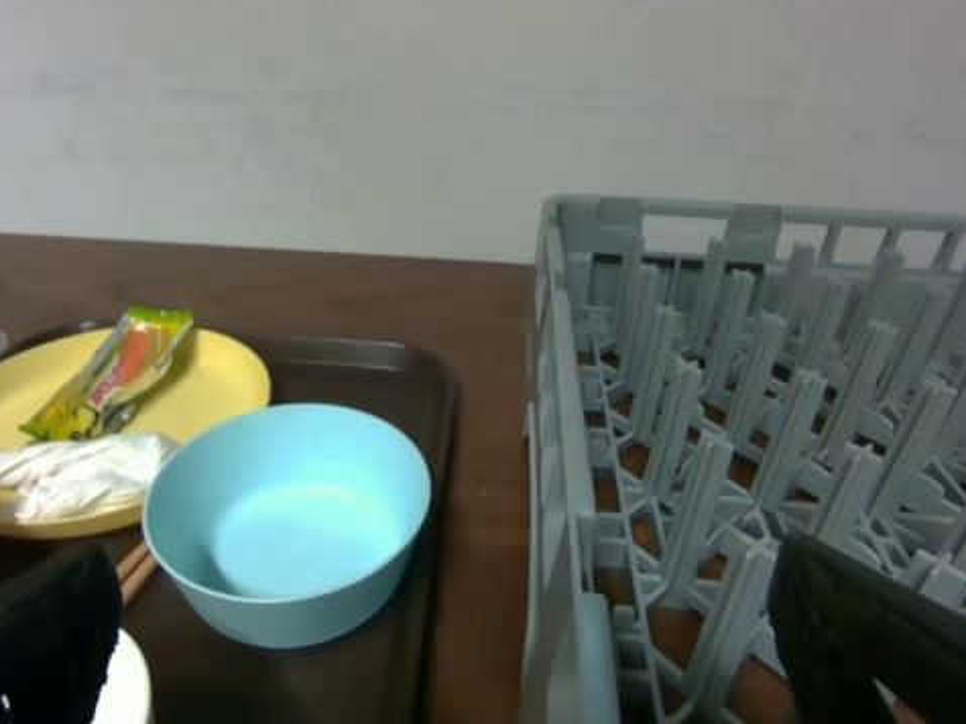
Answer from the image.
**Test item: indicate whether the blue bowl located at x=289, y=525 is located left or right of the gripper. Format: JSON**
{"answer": "left"}

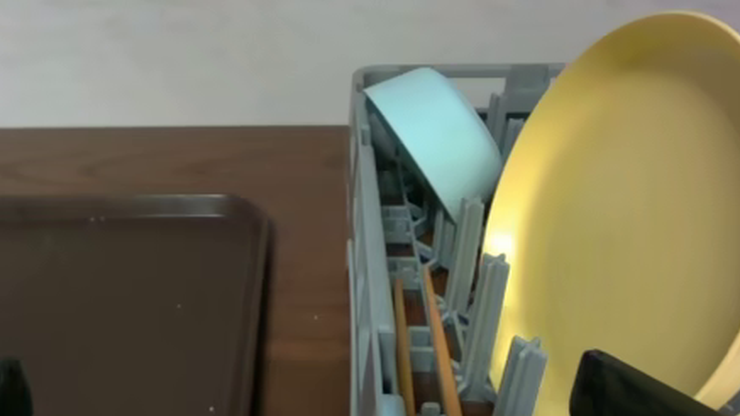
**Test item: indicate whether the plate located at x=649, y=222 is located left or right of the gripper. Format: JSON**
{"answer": "right"}

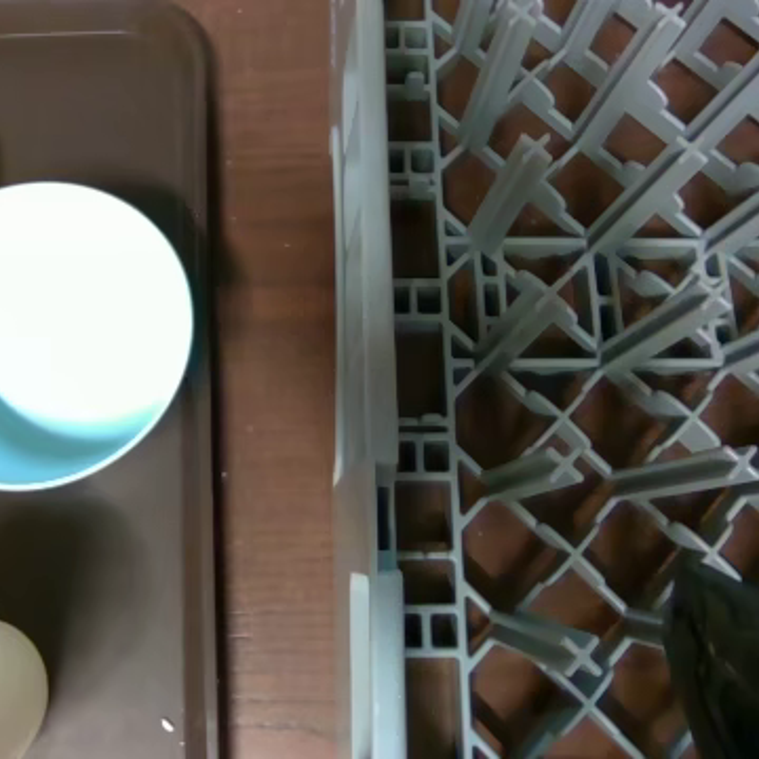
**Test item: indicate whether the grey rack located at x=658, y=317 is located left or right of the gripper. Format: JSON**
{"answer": "right"}

